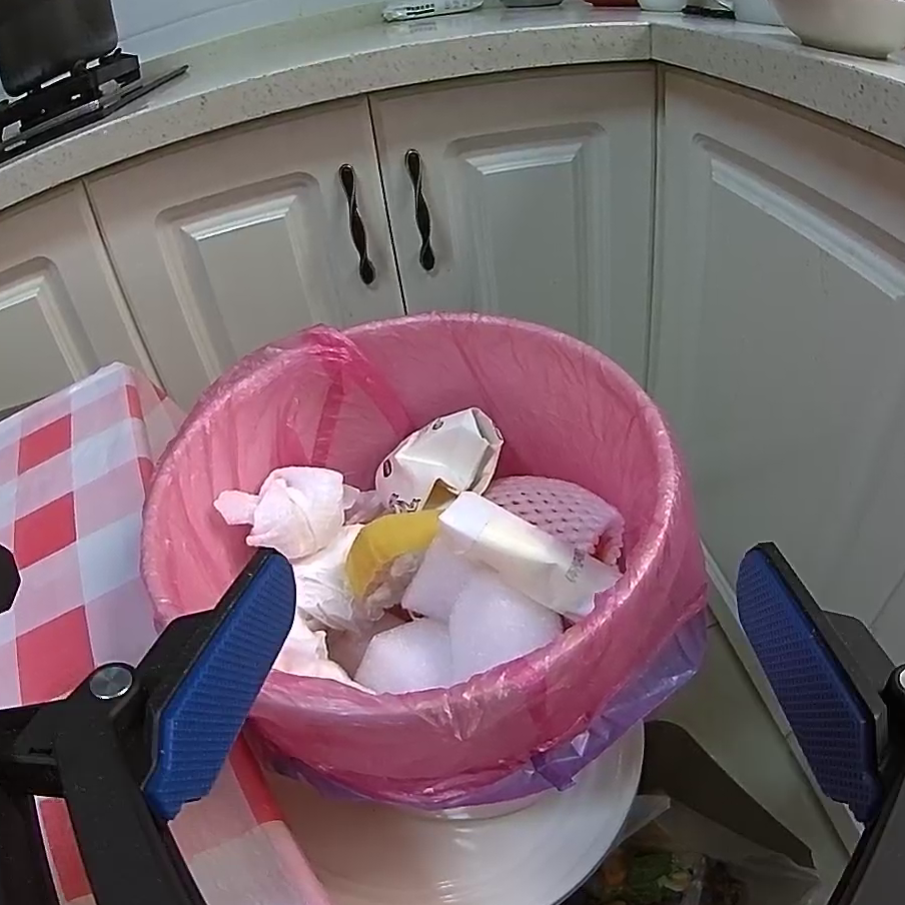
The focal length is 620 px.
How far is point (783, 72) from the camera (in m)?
0.365
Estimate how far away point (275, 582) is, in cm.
10.7
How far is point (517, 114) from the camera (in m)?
0.567
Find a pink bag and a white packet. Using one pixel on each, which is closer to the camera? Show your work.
Pink bag: at (326, 397), depth ≈ 35.0 cm
White packet: at (533, 561), depth ≈ 25.8 cm
Depths: 25.8 < 35.0
Closer: white packet
